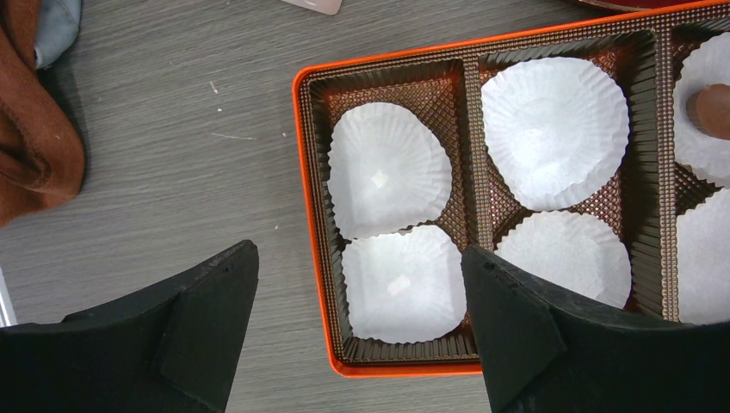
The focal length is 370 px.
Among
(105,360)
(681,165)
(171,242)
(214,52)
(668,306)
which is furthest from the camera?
(171,242)

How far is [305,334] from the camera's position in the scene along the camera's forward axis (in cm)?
30.6

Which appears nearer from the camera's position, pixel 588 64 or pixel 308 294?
pixel 588 64

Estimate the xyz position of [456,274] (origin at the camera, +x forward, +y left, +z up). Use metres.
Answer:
(0.272, -0.067, -0.048)

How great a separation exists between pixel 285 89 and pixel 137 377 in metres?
0.244

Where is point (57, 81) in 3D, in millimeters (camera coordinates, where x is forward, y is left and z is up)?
(305, 255, 106)

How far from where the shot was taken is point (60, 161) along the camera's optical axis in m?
0.291

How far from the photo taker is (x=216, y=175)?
0.298 m

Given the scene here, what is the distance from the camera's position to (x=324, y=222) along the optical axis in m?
0.242

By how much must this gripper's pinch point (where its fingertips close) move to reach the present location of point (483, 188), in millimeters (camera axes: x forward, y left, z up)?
(77, -74, 30)

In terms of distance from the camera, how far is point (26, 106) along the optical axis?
0.266 metres

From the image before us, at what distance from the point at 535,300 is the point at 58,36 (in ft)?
1.172

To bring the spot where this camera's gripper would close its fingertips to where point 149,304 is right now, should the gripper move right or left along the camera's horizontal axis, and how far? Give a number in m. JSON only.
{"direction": "left", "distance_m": 0.047}

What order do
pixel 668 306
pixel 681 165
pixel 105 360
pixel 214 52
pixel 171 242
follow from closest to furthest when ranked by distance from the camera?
pixel 105 360
pixel 668 306
pixel 681 165
pixel 214 52
pixel 171 242

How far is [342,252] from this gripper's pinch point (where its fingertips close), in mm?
122

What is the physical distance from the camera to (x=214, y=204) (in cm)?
30.1

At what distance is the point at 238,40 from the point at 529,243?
26.2cm

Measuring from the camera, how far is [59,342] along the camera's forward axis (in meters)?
0.053

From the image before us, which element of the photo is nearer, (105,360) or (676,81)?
(105,360)

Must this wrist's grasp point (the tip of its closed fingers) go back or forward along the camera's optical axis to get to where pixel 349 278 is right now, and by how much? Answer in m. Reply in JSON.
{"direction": "forward", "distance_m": 0.126}

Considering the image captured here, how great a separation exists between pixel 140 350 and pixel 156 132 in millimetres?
275

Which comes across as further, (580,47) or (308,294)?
(308,294)

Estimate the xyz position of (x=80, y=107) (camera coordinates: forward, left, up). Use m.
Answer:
(0.306, 0.236, 0.085)

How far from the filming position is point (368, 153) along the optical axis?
27.1cm

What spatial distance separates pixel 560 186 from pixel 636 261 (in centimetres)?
6.8

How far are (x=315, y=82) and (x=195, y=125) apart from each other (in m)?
0.123

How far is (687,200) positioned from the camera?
0.245m
